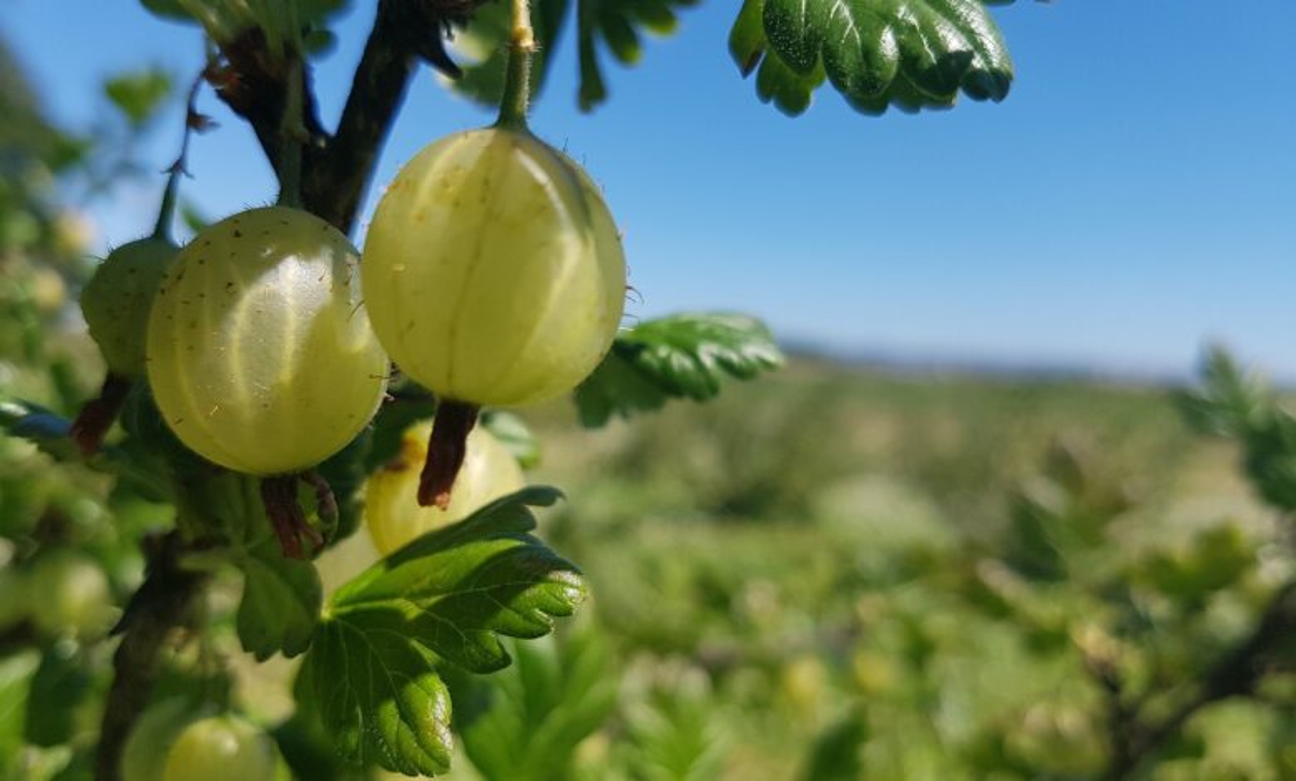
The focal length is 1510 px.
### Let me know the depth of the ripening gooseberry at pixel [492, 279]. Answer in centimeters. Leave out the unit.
9.7

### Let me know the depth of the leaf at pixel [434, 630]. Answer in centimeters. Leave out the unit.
11.4

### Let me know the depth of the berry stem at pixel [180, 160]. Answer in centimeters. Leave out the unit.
11.8

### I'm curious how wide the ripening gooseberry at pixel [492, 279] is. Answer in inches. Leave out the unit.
0.7

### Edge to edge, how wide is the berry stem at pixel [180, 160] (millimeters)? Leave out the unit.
1

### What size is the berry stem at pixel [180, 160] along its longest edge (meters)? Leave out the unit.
0.014

